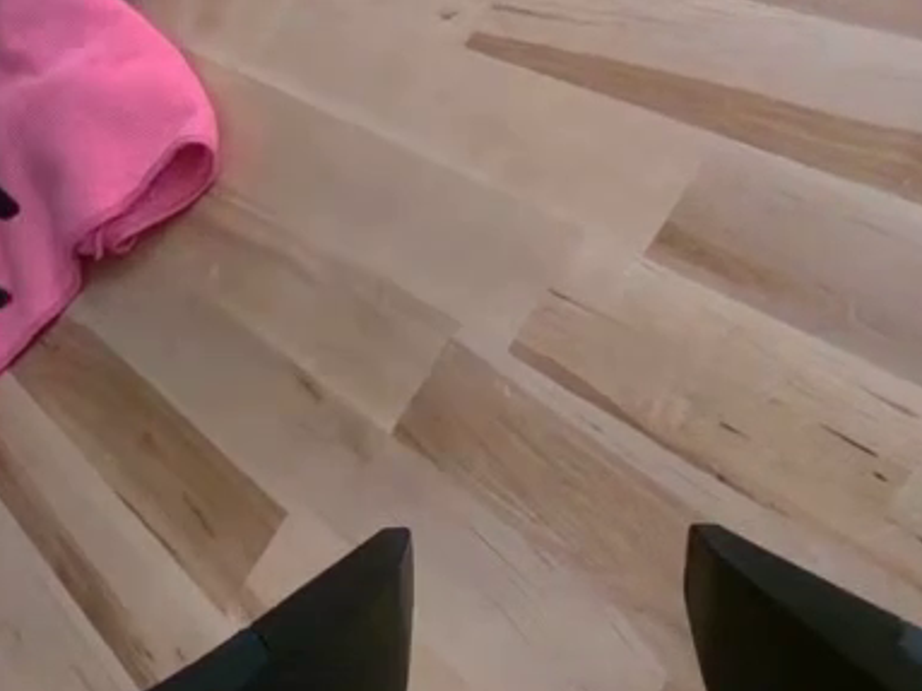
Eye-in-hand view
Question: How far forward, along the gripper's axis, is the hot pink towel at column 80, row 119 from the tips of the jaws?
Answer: around 28.3 cm

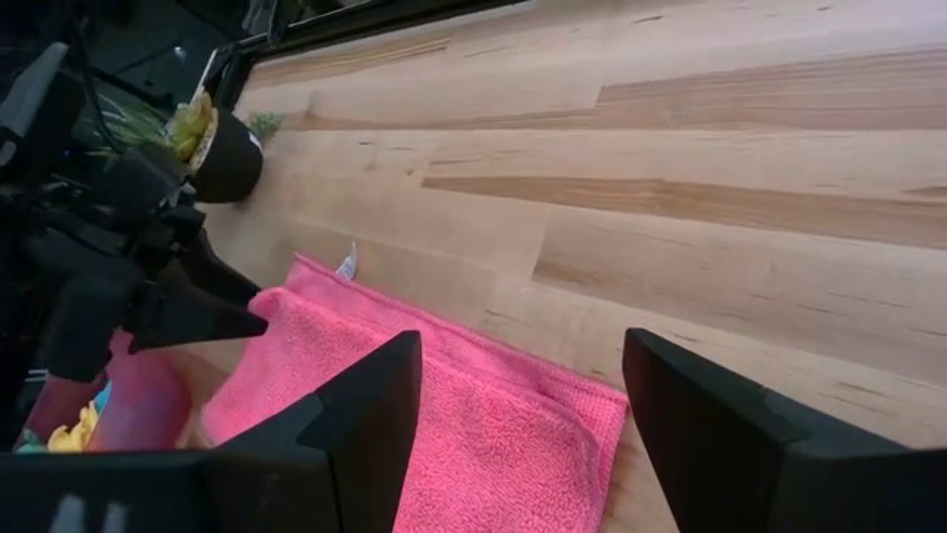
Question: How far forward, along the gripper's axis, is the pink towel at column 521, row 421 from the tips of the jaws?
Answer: around 9.5 cm

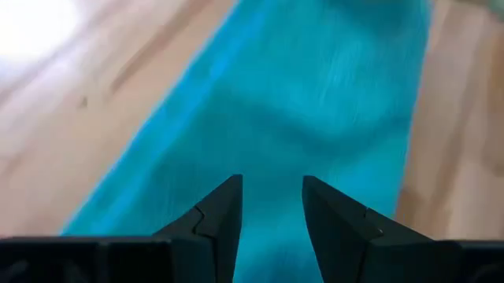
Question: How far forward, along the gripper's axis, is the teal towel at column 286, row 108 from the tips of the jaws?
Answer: around 7.1 cm

